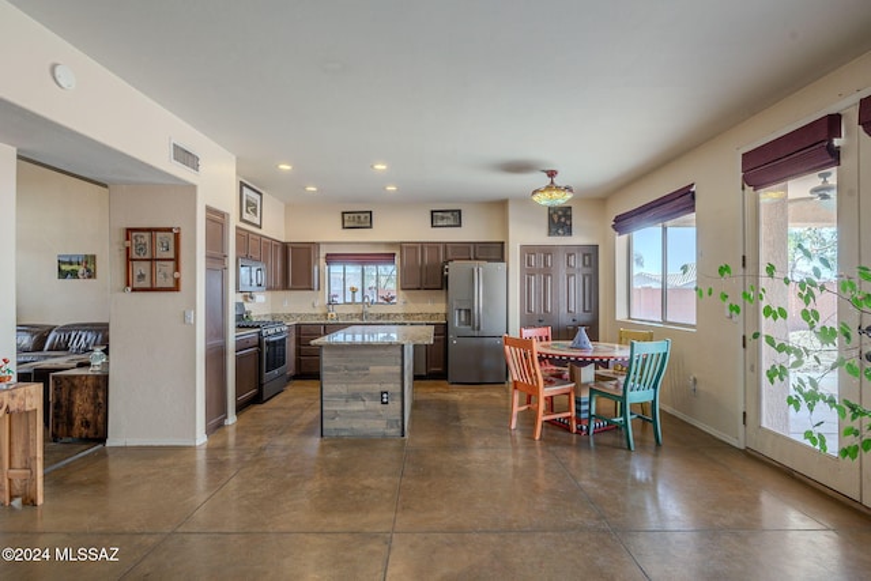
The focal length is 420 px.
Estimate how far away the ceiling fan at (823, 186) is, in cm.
278.1
